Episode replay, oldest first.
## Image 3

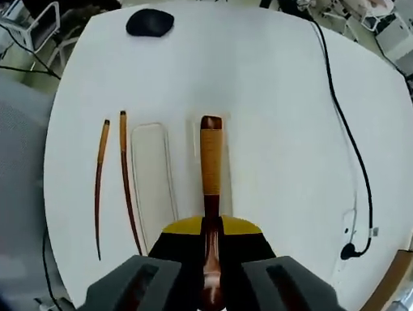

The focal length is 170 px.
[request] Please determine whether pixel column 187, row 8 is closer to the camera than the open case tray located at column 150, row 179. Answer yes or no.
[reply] no
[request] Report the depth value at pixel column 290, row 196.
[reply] 22.9 cm
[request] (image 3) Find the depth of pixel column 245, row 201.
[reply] 22.6 cm
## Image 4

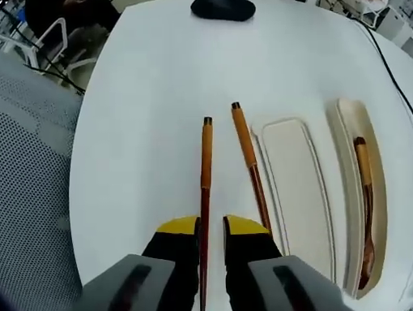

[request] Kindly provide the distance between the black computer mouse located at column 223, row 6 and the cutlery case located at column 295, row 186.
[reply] 25.6 cm
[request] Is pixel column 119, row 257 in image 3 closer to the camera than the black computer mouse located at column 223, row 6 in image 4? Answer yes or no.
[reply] no
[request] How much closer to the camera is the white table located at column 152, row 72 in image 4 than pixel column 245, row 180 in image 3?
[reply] 5.3 cm
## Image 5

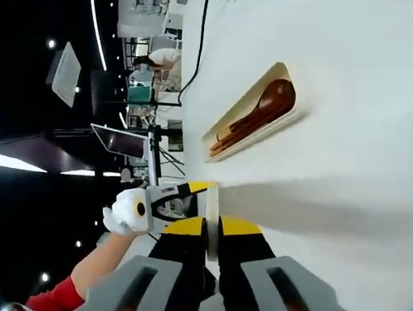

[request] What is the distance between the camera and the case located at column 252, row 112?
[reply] 19.5 cm
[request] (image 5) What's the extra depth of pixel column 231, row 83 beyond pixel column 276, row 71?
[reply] 12.8 cm
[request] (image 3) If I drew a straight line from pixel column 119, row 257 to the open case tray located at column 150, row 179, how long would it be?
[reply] 14.6 cm
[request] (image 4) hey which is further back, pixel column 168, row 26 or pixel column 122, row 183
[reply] pixel column 168, row 26
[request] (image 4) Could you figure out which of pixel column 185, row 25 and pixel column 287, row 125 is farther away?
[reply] pixel column 185, row 25
